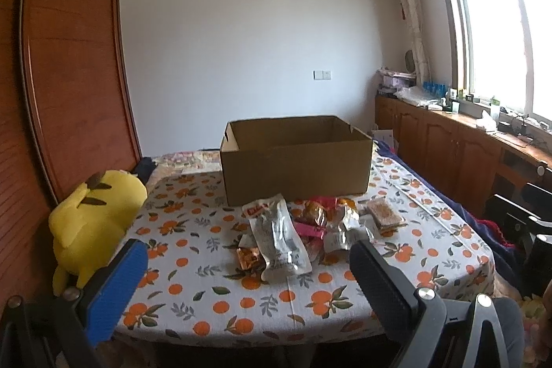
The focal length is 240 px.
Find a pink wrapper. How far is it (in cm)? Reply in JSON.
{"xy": [309, 228], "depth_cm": 36.5}
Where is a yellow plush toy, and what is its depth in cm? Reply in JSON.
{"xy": [94, 218], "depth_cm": 57.2}
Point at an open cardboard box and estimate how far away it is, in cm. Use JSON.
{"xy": [297, 167], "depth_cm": 45.1}
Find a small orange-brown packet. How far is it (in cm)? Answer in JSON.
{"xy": [250, 258], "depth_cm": 33.6}
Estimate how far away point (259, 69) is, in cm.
204.0
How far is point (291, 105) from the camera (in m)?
2.183
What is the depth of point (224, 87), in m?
2.095
